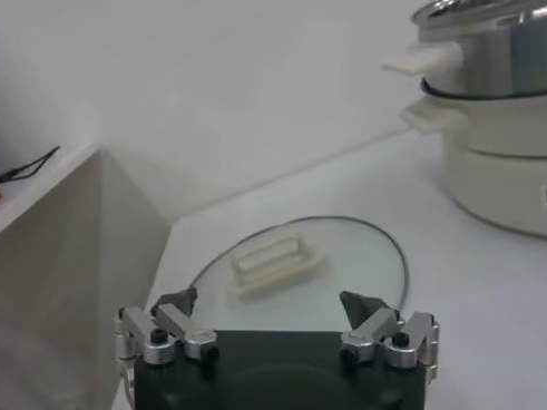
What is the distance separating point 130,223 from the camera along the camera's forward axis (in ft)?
2.394

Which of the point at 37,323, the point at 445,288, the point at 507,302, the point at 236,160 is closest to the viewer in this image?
the point at 507,302

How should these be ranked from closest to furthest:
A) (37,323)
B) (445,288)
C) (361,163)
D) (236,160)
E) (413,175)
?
(445,288) → (413,175) → (361,163) → (236,160) → (37,323)

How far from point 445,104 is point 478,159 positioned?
0.064 meters

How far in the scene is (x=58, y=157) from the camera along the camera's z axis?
1.963 ft

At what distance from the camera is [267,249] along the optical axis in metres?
0.409

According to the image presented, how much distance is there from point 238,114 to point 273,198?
0.164 meters

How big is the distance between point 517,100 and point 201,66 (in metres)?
0.472

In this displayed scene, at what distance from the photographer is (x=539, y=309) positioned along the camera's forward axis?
0.304 m

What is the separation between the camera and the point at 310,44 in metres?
0.615

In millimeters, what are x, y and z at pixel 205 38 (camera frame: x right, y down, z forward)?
(-112, -274, 597)

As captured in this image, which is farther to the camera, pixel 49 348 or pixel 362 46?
pixel 49 348

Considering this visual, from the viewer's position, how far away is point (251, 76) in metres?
0.629

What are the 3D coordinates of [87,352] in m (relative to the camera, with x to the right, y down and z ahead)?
(-0.456, 0.361, 0.868)

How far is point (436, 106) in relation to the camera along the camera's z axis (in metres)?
0.381

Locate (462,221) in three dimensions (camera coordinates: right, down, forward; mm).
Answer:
(214, 18, 424)

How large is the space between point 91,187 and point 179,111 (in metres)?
0.230

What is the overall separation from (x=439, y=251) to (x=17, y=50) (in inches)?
27.33

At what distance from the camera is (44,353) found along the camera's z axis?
2.809 ft

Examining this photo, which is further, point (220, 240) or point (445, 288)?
point (220, 240)

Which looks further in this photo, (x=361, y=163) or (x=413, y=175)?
(x=361, y=163)

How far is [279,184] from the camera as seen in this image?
69.3 cm

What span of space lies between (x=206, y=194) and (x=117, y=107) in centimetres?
22.5
